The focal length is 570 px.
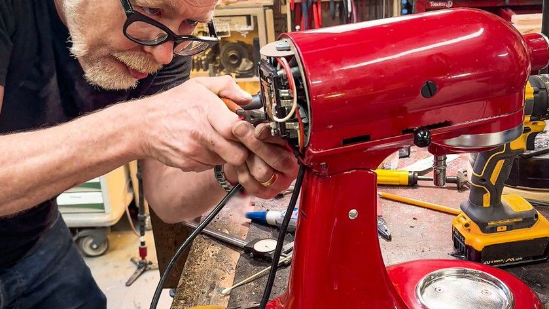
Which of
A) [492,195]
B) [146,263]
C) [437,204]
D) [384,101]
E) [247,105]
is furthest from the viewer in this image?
[146,263]

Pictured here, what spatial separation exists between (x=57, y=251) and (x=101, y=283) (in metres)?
1.47

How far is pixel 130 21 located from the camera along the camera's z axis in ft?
3.11

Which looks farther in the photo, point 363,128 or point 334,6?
point 334,6

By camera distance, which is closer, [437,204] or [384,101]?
[384,101]

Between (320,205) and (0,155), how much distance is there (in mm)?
464

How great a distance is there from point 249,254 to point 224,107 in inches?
17.7

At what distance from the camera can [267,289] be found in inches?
31.9

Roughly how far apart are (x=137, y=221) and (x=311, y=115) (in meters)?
2.69

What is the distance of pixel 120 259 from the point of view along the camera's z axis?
114 inches

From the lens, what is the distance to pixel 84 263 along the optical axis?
141 cm

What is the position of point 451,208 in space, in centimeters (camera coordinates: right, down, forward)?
(40, 12, 128)

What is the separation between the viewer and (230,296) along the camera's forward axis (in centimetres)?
104

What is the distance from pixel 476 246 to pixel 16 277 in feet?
3.06

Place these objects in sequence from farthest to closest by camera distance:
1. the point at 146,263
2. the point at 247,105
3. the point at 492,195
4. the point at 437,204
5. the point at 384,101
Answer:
the point at 146,263 > the point at 437,204 > the point at 492,195 > the point at 247,105 > the point at 384,101

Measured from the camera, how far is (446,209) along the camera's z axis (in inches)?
50.2

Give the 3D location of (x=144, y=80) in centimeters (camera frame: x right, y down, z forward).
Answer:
(-27, -16, 120)

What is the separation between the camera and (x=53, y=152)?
0.82m

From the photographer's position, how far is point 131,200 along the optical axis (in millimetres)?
3136

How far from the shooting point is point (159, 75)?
1.22 meters

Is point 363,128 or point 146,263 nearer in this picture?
point 363,128

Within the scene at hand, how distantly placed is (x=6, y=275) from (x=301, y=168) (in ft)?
2.44

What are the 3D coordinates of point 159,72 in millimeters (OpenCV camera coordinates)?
(-245, -174, 1218)
